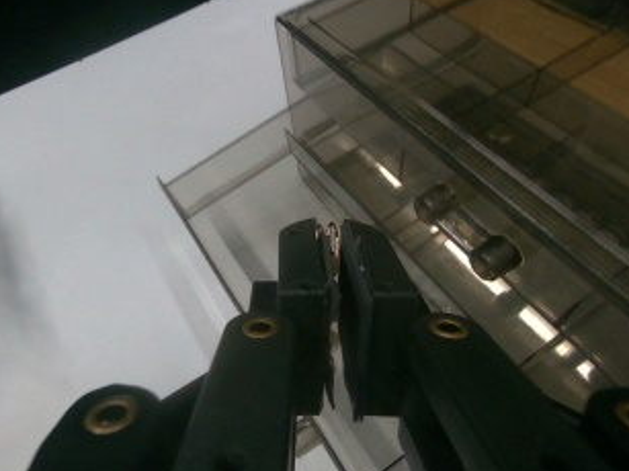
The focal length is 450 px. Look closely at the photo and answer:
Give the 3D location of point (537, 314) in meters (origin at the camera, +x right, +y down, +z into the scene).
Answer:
(0.069, 0.024, 0.142)

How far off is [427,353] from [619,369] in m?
0.089

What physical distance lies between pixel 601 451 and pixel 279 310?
4.8 centimetres

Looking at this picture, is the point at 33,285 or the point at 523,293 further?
the point at 33,285

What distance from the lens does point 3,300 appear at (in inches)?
9.46

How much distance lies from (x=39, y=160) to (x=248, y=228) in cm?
16.9

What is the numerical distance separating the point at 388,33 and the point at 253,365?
193mm

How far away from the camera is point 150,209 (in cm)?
26.8

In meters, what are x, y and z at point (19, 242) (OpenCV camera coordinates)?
(-0.182, 0.004, 0.262)

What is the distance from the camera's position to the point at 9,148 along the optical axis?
310 millimetres

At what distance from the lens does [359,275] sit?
0.273 ft

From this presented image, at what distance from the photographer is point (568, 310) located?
5.03 inches

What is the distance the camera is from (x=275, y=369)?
6.1cm

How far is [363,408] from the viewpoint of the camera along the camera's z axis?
81 millimetres

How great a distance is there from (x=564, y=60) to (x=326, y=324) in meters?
0.166

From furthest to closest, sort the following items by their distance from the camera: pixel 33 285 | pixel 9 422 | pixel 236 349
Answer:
1. pixel 33 285
2. pixel 9 422
3. pixel 236 349

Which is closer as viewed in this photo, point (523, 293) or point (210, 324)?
point (523, 293)

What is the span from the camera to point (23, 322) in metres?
0.232

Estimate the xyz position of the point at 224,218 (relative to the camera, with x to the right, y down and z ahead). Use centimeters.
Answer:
(-5.3, -1.0, 25.9)

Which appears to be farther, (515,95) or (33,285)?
(33,285)

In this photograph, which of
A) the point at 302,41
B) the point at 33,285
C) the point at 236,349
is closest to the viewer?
the point at 236,349

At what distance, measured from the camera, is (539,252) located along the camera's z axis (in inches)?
4.95

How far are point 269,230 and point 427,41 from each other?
0.417 feet
